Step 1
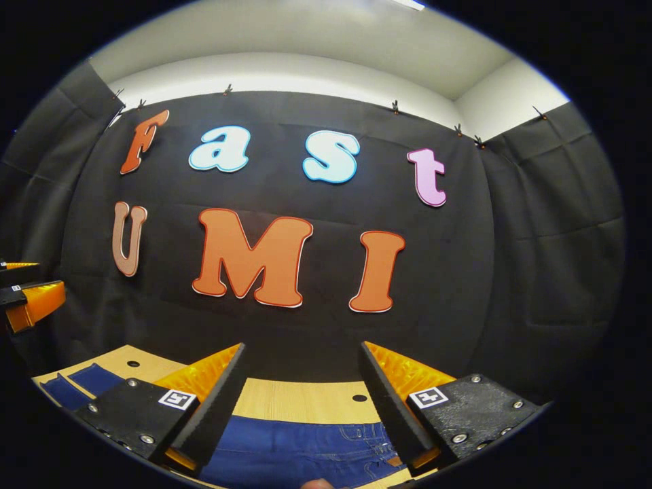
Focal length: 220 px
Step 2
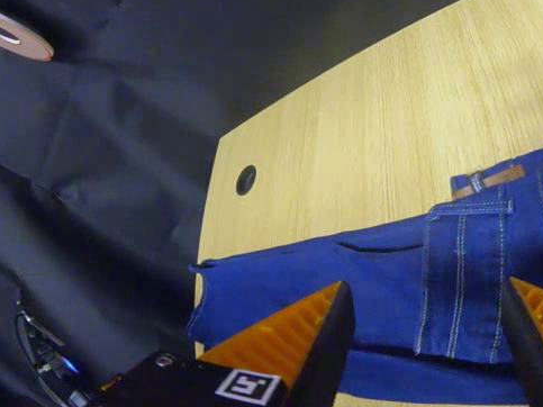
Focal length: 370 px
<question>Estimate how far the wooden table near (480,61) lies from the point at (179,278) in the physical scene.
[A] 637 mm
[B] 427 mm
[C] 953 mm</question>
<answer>[C]</answer>
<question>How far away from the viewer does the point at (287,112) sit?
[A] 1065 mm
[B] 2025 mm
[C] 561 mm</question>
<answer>[C]</answer>
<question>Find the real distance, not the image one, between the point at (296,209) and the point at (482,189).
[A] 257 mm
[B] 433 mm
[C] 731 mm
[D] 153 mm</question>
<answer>[A]</answer>
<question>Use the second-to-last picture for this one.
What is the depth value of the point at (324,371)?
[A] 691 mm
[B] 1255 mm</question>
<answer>[A]</answer>
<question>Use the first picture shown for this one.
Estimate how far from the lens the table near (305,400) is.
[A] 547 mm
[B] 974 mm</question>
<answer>[A]</answer>
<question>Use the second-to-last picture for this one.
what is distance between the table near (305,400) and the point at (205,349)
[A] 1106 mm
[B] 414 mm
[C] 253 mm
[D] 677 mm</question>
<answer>[B]</answer>
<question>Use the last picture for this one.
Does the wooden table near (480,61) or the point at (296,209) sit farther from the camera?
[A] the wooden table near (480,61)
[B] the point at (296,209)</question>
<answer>[B]</answer>
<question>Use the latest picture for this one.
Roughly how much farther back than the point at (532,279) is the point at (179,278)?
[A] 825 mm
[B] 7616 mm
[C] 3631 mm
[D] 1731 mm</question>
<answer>[A]</answer>
